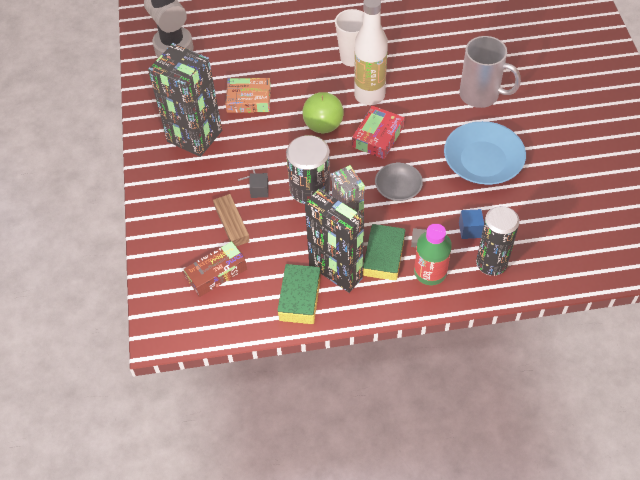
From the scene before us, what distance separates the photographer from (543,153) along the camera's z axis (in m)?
1.63

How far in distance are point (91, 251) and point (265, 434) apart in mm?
692

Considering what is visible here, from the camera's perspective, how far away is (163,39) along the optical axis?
1757 millimetres

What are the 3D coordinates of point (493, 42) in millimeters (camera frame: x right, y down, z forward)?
(323, -368, 1651)

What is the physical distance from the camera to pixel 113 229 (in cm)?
235.2

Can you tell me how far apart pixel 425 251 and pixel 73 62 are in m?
1.67

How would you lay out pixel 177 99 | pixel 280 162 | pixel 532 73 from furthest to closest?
pixel 532 73 > pixel 280 162 > pixel 177 99

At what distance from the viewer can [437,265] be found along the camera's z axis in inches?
56.44

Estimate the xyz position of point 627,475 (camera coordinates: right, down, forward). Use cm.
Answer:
(67.6, 51.7, 194.8)

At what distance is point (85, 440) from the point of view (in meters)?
2.03

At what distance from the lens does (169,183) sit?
162.0cm

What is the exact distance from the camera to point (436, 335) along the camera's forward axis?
2.15 m

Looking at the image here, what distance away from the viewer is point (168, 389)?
6.866ft

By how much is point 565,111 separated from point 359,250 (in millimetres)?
557

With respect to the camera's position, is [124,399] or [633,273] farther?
[124,399]

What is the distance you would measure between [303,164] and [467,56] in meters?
0.39

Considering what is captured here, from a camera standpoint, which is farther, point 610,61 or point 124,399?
point 124,399

